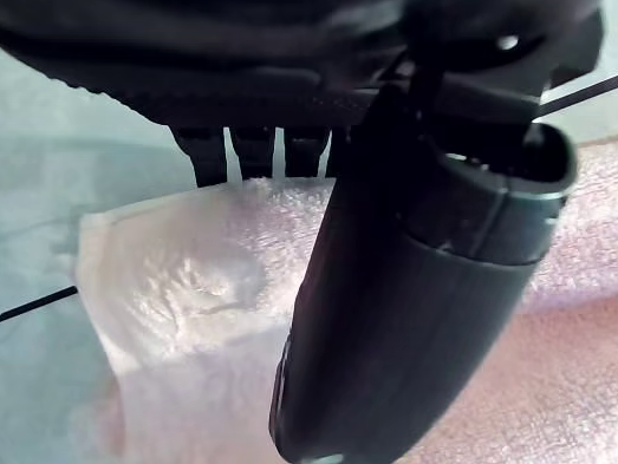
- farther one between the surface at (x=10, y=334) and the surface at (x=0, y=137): The surface at (x=10, y=334).
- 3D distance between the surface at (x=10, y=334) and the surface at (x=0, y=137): 16 centimetres.
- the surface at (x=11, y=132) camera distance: 25 centimetres.
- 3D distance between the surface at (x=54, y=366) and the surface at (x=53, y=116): 20 centimetres.
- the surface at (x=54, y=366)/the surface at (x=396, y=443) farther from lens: The surface at (x=54, y=366).
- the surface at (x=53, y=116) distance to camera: 24 centimetres.
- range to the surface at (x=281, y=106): 7 centimetres.
